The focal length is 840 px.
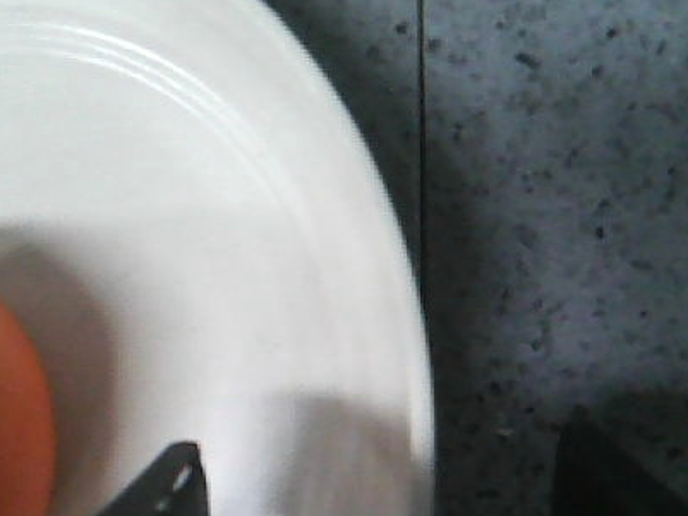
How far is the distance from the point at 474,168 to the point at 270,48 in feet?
0.14

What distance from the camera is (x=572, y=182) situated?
0.467 ft

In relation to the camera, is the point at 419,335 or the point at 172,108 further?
the point at 172,108

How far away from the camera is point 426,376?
115 mm

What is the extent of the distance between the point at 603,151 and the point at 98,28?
0.10m

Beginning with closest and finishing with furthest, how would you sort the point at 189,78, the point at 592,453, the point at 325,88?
1. the point at 592,453
2. the point at 325,88
3. the point at 189,78

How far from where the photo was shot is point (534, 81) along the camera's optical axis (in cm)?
14.8

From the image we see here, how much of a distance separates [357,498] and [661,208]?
0.221 feet

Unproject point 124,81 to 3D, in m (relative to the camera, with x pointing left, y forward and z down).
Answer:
(0.041, 0.162, -0.033)

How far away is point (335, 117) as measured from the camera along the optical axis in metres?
0.12

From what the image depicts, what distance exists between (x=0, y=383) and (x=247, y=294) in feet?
0.14

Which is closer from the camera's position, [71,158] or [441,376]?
[441,376]

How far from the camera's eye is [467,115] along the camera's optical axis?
15.0 cm

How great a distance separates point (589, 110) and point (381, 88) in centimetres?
3.7

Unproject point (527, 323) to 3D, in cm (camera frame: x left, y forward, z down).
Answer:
(-3.1, 14.0, 1.1)

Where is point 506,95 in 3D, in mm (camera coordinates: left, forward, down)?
(-29, 149, -29)

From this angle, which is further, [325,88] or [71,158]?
[71,158]

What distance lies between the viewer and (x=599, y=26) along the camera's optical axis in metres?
0.15

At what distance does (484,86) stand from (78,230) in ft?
0.27

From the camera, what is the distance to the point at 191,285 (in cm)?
15.5

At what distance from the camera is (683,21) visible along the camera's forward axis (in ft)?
0.47

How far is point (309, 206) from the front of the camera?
13.8 cm

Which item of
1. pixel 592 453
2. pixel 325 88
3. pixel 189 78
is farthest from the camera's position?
pixel 189 78
